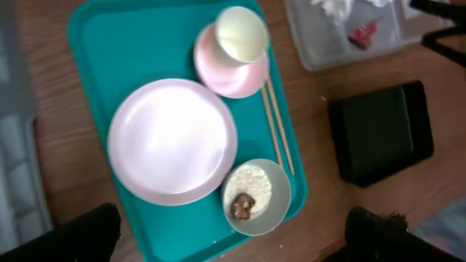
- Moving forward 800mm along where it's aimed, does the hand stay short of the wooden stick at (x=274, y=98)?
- No.
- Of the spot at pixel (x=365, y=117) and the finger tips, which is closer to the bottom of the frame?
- The finger tips are closer to the bottom edge than the spot at pixel (x=365, y=117).
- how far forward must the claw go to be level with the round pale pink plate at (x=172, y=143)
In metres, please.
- 0.246m.
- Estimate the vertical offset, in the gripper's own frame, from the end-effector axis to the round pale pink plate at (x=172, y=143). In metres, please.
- It's 0.102m down in the gripper's frame.
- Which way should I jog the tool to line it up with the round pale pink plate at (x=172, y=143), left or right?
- Should be left.
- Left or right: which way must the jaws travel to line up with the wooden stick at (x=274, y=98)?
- I'd say right.
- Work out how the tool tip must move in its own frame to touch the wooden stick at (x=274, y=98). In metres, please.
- You'd move 0.074m right, 0.065m down and 0.347m forward.
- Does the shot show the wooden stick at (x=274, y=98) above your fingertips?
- Yes.
